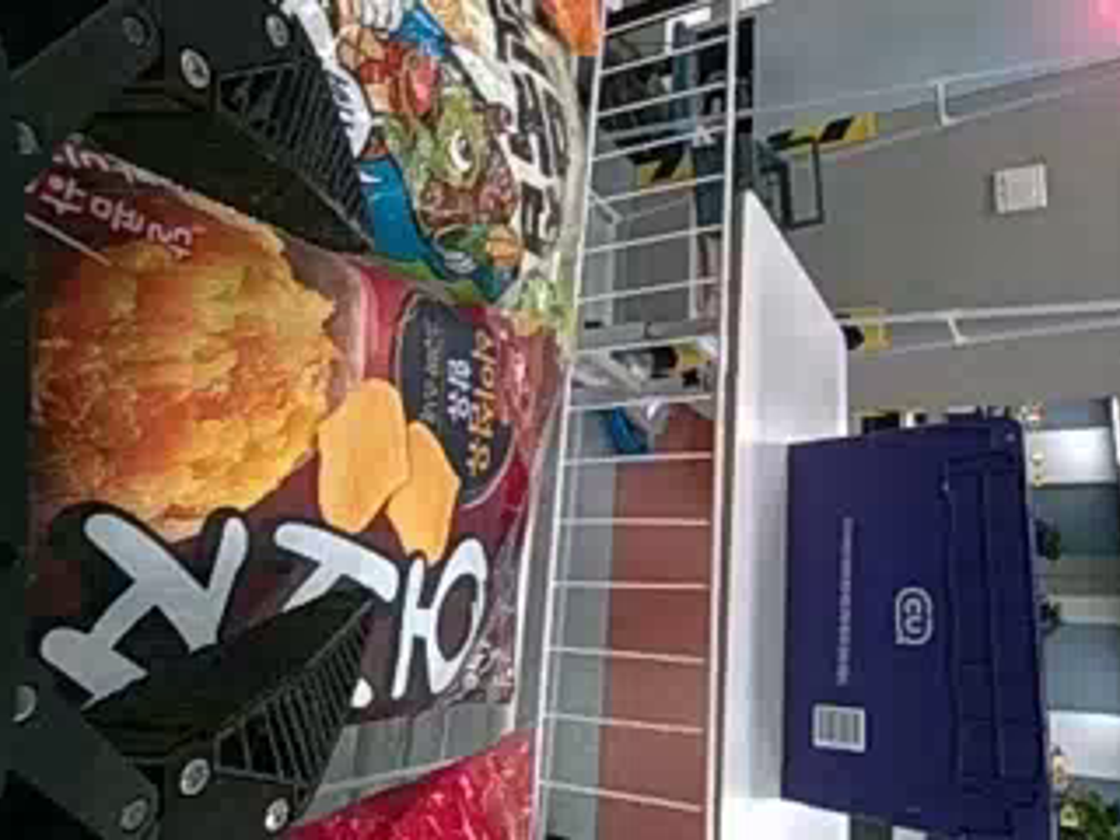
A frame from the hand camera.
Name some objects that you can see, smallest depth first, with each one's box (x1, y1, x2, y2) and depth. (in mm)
1. colorful cartoon snack bag: [287, 0, 584, 322]; 262 mm
2. dark blue plastic crate: [784, 420, 1054, 840]; 958 mm

